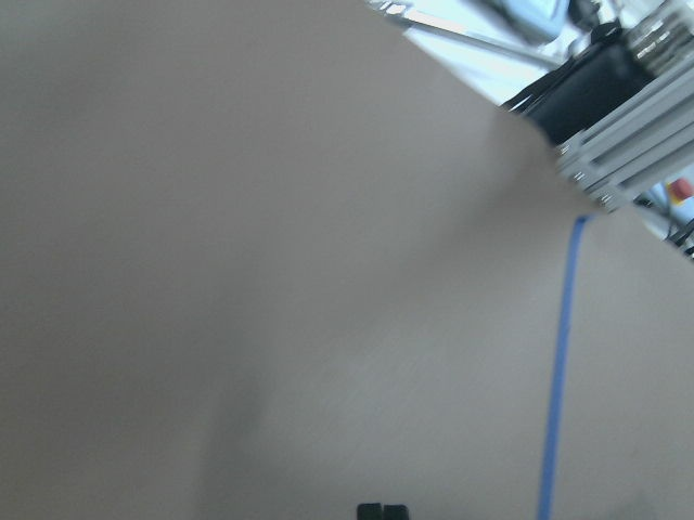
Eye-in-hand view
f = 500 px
Give the depth of the spot at x=119, y=23 relative to the camera.
About 11.0 inches from the camera.
What's the depth to the spot at x=631, y=164?
Depth: 15.2 inches.
Range to the spot at x=473, y=348?
It's 11.9 inches away.
